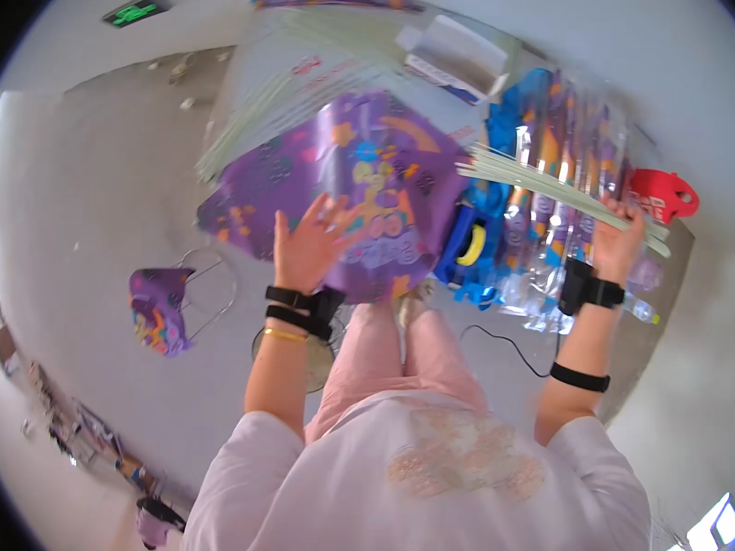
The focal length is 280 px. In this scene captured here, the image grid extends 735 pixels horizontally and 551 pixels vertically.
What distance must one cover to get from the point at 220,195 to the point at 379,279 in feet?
1.669

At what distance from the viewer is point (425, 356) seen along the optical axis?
631 millimetres

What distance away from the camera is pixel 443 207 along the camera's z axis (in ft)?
2.219

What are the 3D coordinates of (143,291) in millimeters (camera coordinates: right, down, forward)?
(-863, 59, 833)

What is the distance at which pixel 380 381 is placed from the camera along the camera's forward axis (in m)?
0.548

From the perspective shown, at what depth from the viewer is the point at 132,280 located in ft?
2.758

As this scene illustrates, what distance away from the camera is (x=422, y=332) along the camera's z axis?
67.9cm

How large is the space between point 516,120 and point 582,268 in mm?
528

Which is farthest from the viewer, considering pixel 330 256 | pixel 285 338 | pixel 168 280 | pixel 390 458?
pixel 168 280

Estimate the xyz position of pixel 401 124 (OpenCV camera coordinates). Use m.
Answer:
(0.081, -0.377, 0.630)

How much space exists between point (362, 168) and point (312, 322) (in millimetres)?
405

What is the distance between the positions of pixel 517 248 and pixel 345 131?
53.0 cm

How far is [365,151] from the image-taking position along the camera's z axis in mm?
630

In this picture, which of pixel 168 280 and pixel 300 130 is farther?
pixel 168 280

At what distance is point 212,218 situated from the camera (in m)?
0.720

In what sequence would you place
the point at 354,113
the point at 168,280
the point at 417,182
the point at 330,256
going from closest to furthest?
1. the point at 330,256
2. the point at 354,113
3. the point at 417,182
4. the point at 168,280

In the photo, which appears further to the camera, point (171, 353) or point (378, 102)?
point (171, 353)

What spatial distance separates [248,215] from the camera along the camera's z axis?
71.6 centimetres

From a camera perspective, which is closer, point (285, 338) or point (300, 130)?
point (285, 338)

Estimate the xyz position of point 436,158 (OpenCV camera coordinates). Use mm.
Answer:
(170, -297, 654)

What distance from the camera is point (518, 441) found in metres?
0.202

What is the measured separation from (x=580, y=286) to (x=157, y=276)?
1196 mm

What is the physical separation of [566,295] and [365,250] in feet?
1.648
